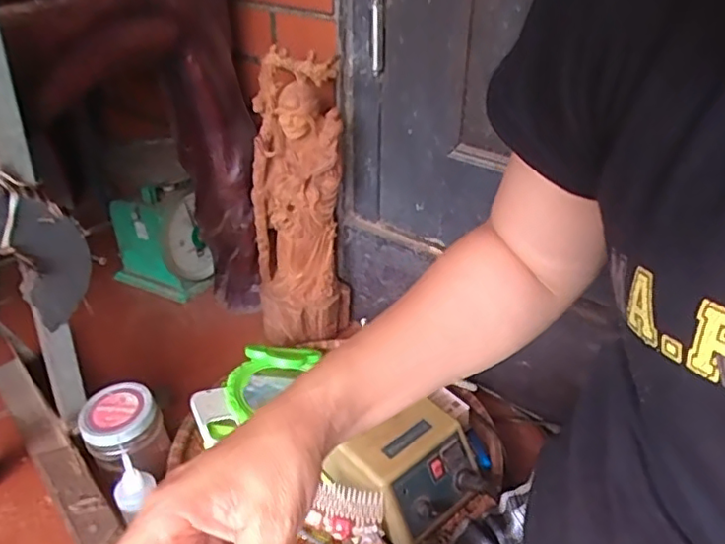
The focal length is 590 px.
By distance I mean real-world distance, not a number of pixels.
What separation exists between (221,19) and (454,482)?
0.56 m

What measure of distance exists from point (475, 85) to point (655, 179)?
431 millimetres

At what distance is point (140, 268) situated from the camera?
0.89m

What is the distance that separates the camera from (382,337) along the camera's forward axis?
33.6cm

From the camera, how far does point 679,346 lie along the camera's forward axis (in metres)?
0.19

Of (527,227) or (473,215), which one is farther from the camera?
(473,215)

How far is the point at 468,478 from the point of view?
58.6 cm

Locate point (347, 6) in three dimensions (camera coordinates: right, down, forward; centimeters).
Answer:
(-1.6, -28.5, 63.7)

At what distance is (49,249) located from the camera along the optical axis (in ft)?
1.60

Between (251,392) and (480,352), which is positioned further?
(251,392)

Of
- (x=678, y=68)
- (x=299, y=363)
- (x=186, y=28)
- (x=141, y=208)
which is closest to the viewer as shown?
(x=678, y=68)

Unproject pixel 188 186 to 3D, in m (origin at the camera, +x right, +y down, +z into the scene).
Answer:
(-0.248, -0.122, 0.846)

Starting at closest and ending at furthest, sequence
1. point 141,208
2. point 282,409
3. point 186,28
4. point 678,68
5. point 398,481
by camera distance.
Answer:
1. point 678,68
2. point 282,409
3. point 398,481
4. point 186,28
5. point 141,208

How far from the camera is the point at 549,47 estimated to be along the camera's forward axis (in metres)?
0.26

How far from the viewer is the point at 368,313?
0.81m

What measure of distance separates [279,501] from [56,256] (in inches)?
13.38

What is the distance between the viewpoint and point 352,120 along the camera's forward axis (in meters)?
0.72

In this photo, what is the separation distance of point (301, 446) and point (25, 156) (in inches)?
14.05

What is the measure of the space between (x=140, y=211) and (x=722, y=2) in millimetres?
777

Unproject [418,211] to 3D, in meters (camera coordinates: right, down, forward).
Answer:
(0.068, -0.074, 0.721)

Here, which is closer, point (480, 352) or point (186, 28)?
point (480, 352)

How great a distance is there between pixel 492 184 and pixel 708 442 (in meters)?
0.46

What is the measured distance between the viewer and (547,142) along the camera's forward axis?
0.28 meters
